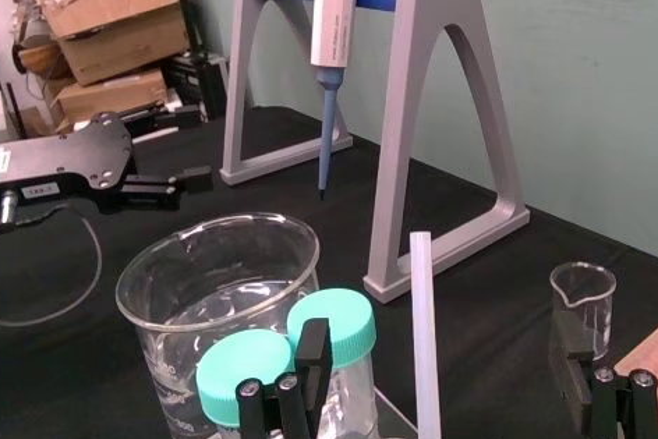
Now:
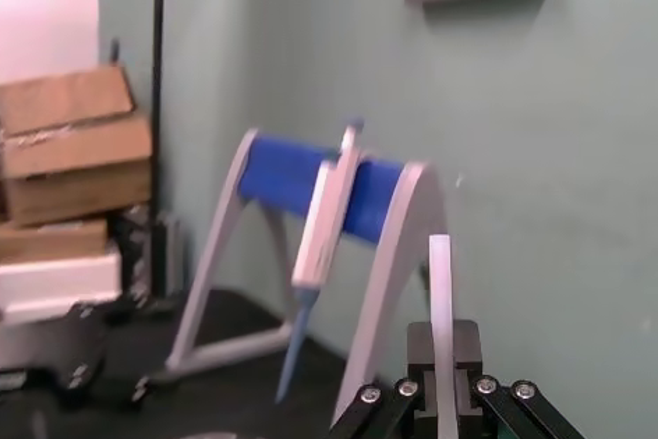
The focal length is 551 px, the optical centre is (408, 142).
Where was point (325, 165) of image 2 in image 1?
out of view
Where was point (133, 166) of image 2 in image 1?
[171, 11]
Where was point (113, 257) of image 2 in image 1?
[175, 103]
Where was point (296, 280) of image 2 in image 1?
[314, 65]
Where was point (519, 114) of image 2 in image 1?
out of view
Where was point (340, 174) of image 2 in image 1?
out of view
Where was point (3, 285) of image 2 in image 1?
hidden
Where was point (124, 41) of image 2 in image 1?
out of view
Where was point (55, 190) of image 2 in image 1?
[105, 45]
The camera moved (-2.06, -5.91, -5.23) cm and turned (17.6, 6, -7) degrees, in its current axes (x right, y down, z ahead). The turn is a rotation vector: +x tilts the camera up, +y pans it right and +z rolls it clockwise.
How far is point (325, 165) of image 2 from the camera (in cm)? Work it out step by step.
Same point in image 1: out of view, so can't triangulate
Estimated depth ≈ 46.7 cm
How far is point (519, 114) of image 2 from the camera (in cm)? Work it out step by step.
Same point in image 1: out of view, so can't triangulate
Estimated depth ≈ 80.6 cm
